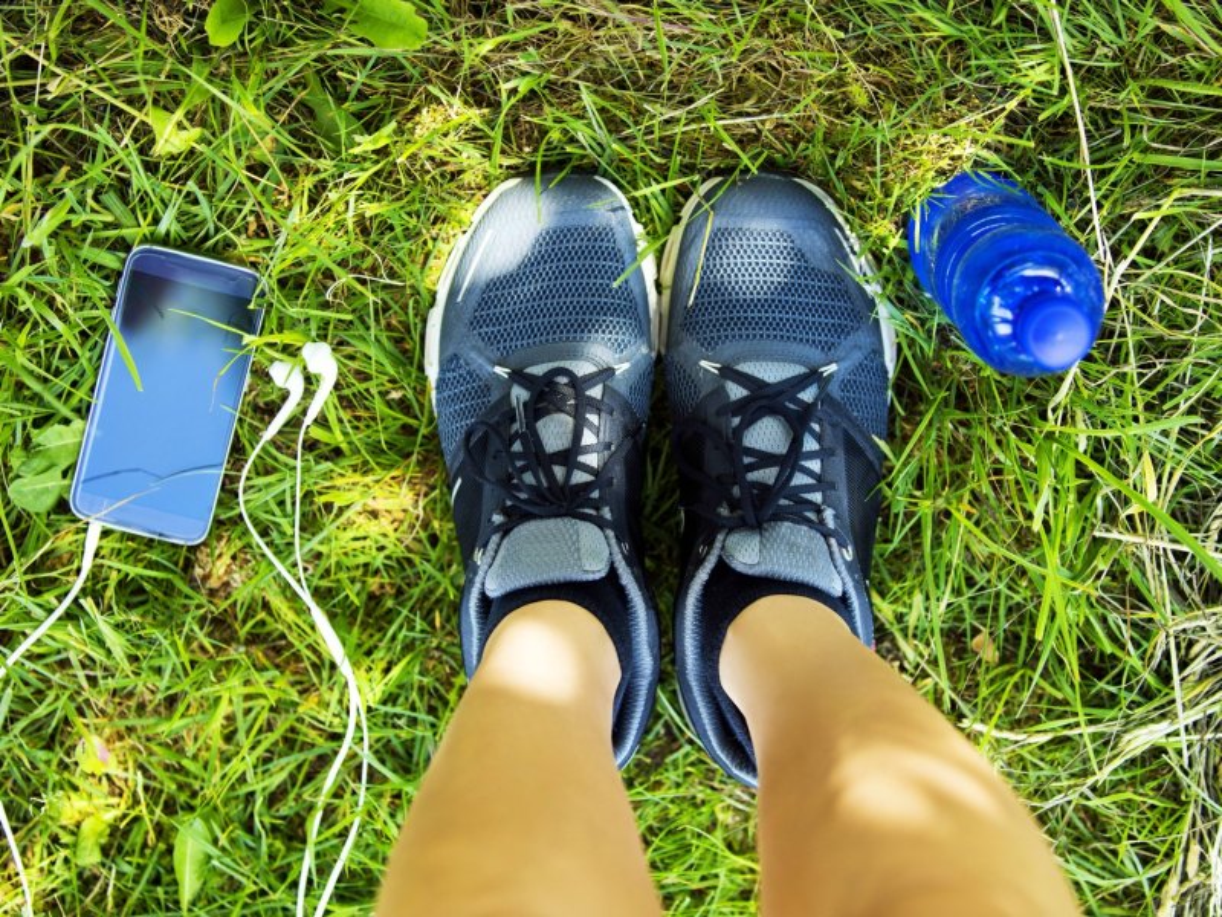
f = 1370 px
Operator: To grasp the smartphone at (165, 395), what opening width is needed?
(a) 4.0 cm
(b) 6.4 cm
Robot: b
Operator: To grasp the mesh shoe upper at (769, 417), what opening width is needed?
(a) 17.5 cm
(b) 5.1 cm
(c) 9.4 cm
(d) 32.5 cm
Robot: c
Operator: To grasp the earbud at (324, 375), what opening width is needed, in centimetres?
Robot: 1.5 cm
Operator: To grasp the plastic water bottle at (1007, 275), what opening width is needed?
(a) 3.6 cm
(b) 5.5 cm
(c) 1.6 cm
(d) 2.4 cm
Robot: b
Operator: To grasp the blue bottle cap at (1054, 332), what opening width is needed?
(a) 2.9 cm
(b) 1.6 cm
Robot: a
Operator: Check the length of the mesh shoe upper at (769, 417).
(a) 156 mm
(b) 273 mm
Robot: b
